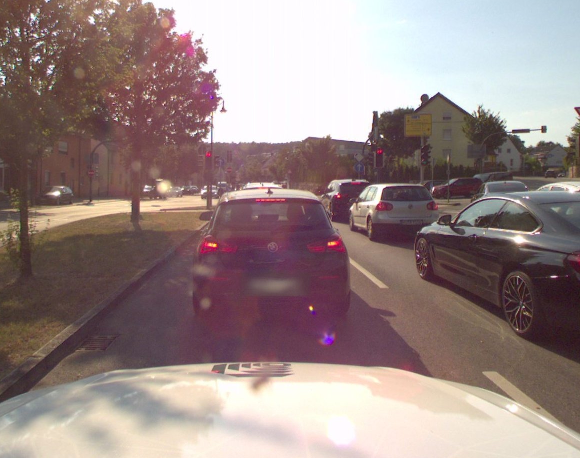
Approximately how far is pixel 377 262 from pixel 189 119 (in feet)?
37.3

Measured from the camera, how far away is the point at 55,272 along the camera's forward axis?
745cm

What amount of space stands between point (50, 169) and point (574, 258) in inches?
1858

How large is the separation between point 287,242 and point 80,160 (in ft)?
172

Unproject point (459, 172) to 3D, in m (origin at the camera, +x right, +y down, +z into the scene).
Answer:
(18.97, -6.59, 57.08)

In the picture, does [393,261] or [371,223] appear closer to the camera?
[393,261]

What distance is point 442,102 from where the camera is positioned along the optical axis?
69397 mm

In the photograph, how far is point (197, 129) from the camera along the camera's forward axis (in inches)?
655

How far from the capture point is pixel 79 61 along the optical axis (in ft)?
19.6

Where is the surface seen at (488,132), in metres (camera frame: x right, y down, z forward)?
(22.22, -11.05, 56.96)

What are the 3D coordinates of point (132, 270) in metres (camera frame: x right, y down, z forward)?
(-2.58, 0.64, 7.77)

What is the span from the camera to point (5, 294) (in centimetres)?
594

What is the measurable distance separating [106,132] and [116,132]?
635 mm

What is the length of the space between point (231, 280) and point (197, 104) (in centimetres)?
1275

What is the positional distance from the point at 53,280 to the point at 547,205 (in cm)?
629

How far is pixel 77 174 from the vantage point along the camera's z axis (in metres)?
50.6

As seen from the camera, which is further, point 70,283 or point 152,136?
point 152,136

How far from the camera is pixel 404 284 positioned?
7417 mm

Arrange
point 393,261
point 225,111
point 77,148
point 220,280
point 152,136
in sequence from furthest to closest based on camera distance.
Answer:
1. point 77,148
2. point 225,111
3. point 152,136
4. point 393,261
5. point 220,280

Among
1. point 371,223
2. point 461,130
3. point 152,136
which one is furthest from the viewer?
point 461,130

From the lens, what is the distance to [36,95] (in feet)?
22.2

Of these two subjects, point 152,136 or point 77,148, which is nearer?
point 152,136

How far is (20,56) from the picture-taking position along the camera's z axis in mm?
5477
